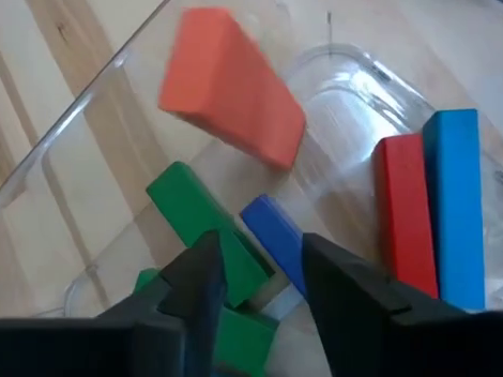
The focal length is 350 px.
Compute the x-y correction (tool frame, no approach) needed to point the gripper at the orange-red block seen at 227,93. [cm] Answer in JSON. Use signs: + is left and down.
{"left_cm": 1.2, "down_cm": -4.5}
